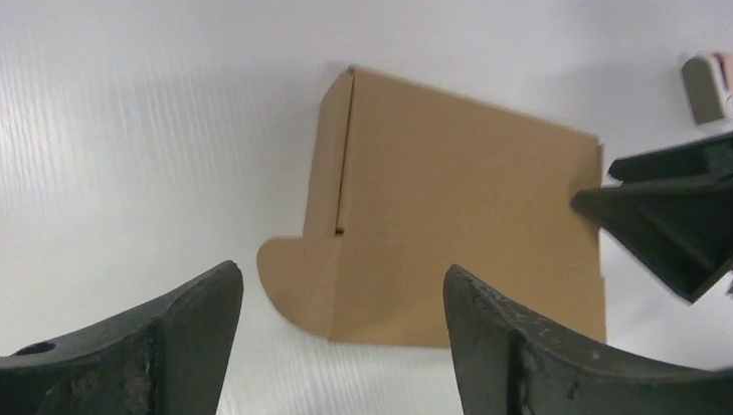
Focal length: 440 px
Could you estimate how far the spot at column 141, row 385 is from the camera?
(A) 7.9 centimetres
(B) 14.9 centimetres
(A)
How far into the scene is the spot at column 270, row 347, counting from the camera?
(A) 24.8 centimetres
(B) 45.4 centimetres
(A)
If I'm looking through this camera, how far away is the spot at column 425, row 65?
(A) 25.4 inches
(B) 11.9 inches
(B)
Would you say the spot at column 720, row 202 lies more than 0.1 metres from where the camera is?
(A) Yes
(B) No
(A)
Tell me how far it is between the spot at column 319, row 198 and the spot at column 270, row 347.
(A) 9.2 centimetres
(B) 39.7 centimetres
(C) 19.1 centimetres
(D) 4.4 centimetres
(A)
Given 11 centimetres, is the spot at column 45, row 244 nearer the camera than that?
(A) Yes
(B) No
(B)
